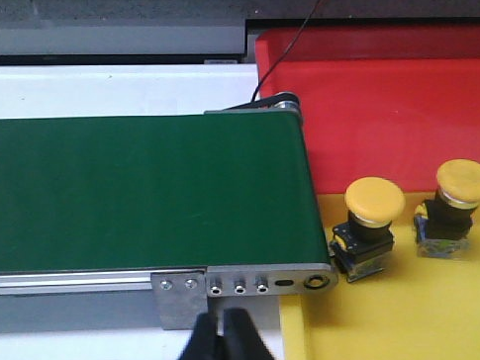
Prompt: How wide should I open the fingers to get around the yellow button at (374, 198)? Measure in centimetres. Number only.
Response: 3.7

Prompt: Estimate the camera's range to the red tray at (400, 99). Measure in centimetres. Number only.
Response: 51.1

